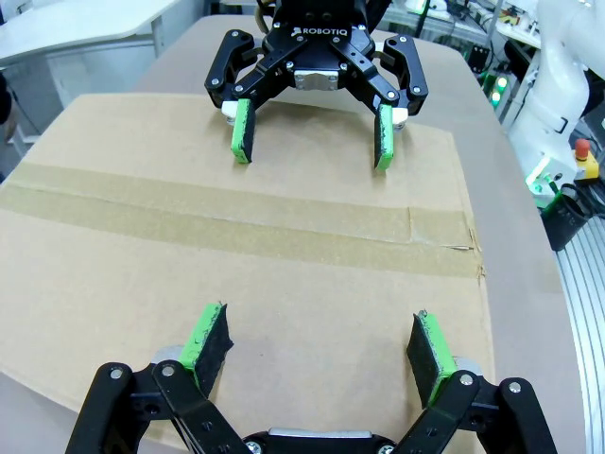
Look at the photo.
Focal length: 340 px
> The spot at pixel column 218, row 143 and the spot at pixel column 551, row 132: how much farther off is the second one?
Around 266 millimeters, I think.
> Report the depth value at the box at column 284, row 275.
It's about 167 millimeters away.
> Find the distance between the spot at pixel column 85, row 183 and the camera.
194 millimeters, roughly.
> Tell me the distance from the viewpoint to the spot at pixel column 539, row 238.
329 millimeters.
